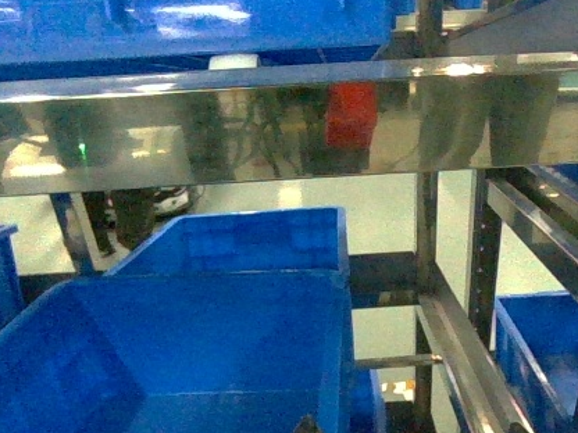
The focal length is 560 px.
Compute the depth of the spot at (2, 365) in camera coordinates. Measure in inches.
I'd estimate 21.5 inches.
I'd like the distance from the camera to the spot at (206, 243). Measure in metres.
1.049 metres from the camera.
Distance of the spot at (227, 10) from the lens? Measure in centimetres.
It's roughly 25.7 centimetres from the lens.
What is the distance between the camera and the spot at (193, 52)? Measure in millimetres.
Roughly 262 millimetres from the viewpoint.
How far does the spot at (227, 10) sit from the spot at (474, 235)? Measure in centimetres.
Roughly 78.2 centimetres.
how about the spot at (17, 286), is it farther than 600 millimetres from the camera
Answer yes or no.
Yes.
